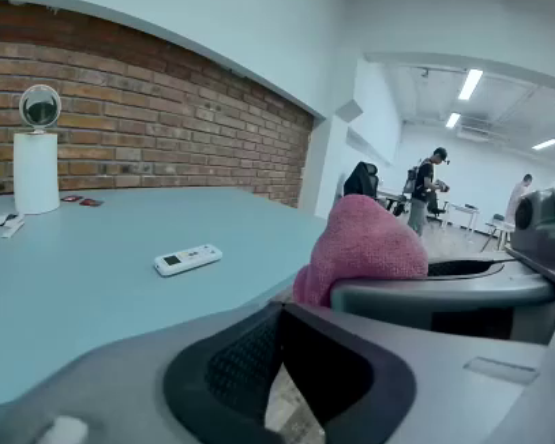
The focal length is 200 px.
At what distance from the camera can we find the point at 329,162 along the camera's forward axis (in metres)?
1.868

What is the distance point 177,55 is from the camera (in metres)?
0.720

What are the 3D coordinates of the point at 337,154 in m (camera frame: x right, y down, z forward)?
(0.607, -0.676, 1.954)

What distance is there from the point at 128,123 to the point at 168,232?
0.580m

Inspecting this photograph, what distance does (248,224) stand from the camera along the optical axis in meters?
0.675

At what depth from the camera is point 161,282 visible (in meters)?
0.324

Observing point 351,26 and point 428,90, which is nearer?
point 351,26

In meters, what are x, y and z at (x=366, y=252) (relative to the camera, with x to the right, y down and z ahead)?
(0.047, 0.017, 0.105)

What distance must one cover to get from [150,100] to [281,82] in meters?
0.799

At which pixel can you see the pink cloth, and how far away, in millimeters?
(364, 247), 107 millimeters

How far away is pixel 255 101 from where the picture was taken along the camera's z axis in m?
1.189

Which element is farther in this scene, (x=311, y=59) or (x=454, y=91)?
(x=454, y=91)

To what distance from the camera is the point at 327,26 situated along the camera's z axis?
51.04 inches

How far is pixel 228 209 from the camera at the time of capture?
31.47 inches

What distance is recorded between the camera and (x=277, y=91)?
1.208m

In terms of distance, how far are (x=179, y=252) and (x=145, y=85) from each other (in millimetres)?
796

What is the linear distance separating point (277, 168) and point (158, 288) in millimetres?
1410

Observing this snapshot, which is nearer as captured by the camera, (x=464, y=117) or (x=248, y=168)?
(x=248, y=168)
